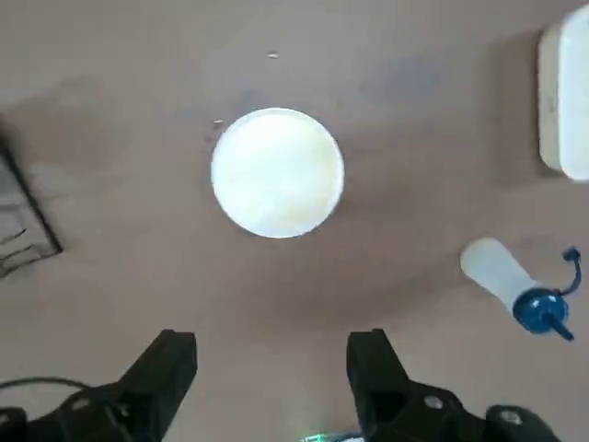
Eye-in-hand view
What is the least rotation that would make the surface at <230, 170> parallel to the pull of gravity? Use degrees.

72 deg

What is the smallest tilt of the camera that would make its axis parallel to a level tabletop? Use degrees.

71 deg

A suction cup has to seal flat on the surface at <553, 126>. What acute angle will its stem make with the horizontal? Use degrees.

6 deg

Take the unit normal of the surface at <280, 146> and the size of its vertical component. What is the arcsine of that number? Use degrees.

85 deg

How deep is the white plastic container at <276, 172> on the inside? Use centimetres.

1.8 cm

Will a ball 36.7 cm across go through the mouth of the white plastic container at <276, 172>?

No

